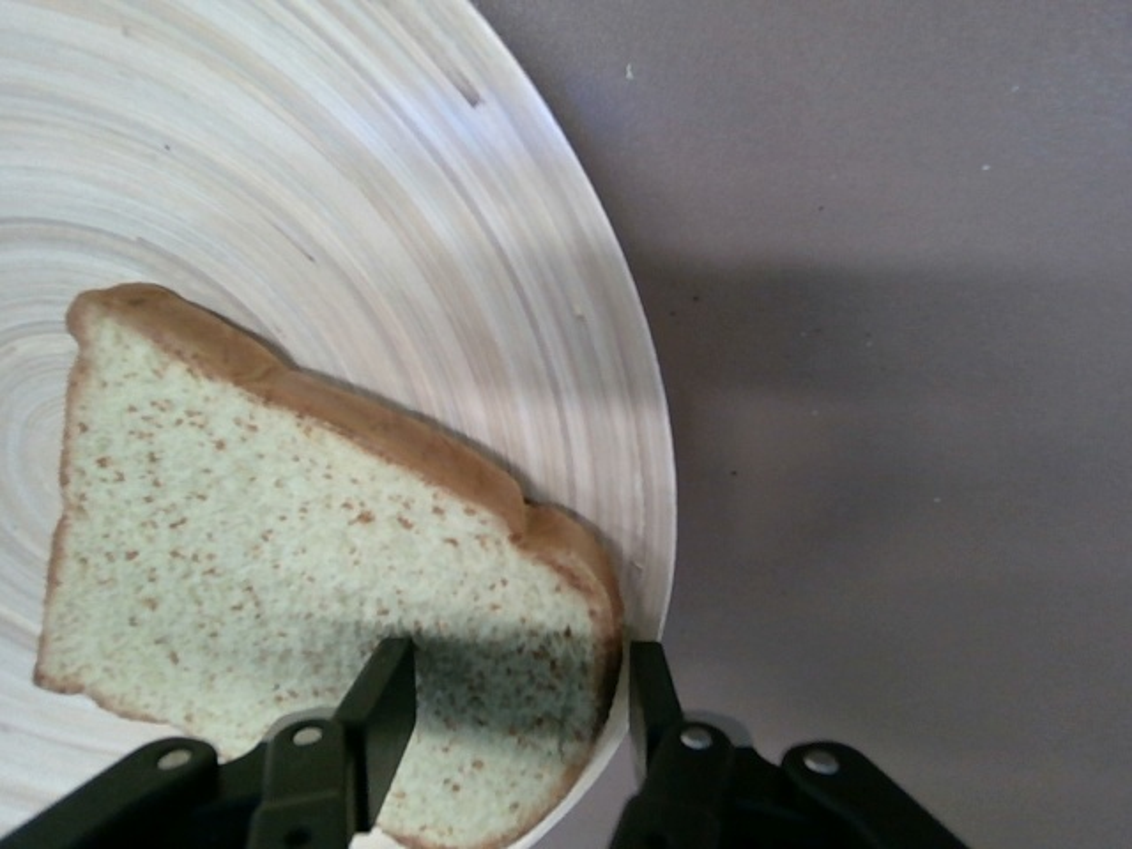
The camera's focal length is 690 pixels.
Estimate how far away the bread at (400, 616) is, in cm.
16.6
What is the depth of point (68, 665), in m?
0.183
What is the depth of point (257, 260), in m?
0.155
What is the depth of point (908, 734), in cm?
20.5
